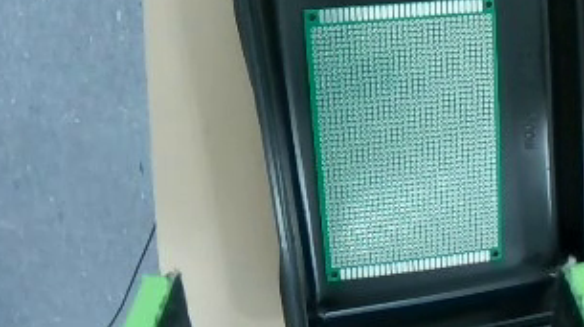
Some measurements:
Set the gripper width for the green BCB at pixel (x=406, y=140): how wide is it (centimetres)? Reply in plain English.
Around 7.8 cm, I'd say.
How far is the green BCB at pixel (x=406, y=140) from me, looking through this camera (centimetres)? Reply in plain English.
Estimated at 28.8 cm.
